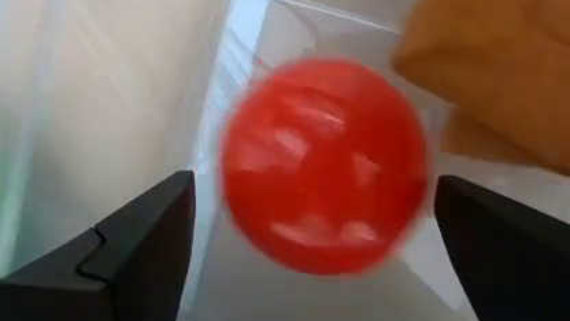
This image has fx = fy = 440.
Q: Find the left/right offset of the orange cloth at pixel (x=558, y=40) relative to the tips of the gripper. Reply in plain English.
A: Best guess: 0.027 meters to the right.
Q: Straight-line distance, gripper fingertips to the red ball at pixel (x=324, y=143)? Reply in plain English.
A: 0.023 meters, roughly.
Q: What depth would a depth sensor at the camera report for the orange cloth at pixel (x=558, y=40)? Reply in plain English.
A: 0.058 meters, roughly.
